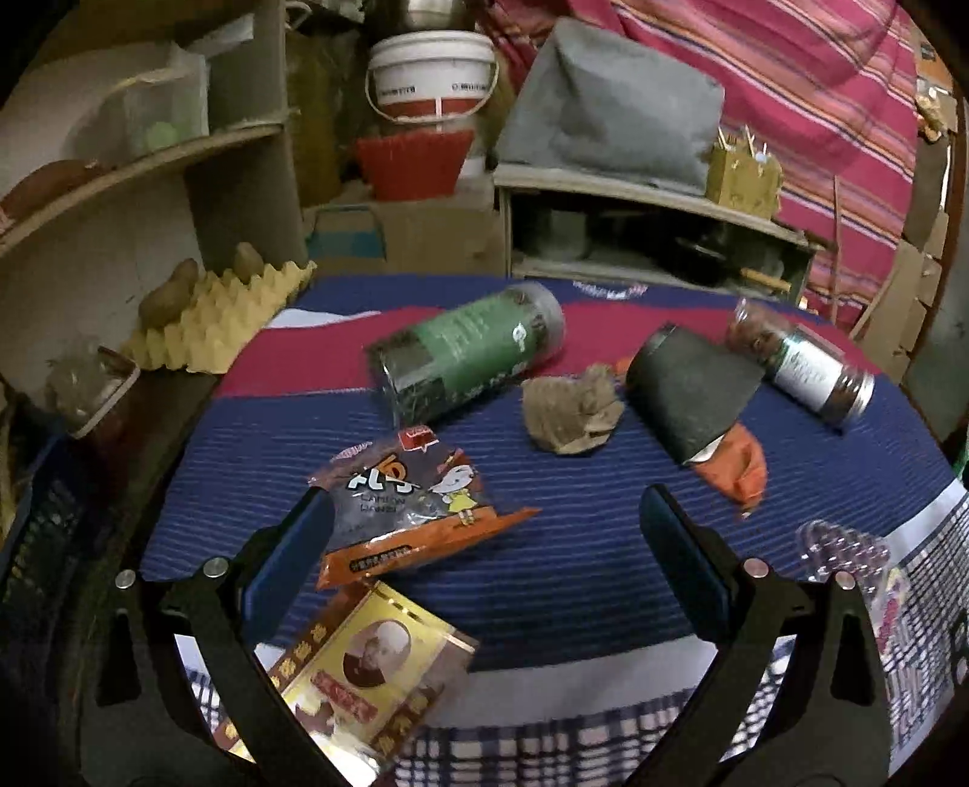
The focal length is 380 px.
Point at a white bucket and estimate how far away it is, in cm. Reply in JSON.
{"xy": [430, 73], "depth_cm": 58.0}
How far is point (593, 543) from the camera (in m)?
0.17
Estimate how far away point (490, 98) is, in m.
0.71
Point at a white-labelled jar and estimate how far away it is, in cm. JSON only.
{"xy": [800, 362], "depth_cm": 22.0}
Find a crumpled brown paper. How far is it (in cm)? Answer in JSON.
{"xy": [568, 411], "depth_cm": 19.8}
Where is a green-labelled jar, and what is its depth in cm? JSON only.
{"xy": [472, 356], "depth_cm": 21.1}
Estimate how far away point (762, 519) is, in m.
0.17
